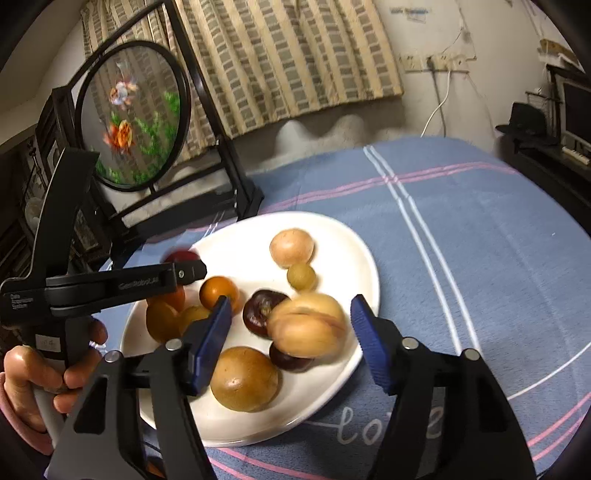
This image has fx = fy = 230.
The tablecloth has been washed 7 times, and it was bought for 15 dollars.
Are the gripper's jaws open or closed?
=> The gripper's jaws are open.
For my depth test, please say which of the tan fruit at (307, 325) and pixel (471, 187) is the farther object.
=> pixel (471, 187)
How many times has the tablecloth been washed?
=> The tablecloth has been washed 7 times.
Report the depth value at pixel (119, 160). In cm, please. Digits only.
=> 32
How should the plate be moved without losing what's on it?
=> Keep it level and move it slowly so the round items don't roll off.
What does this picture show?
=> A hand-held gripper with dark jaws is reaching over a white plate of assorted round fruits or vegetables on a cloth-covered table.
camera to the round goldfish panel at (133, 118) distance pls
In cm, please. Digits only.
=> 28
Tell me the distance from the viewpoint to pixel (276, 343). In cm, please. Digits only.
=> 12
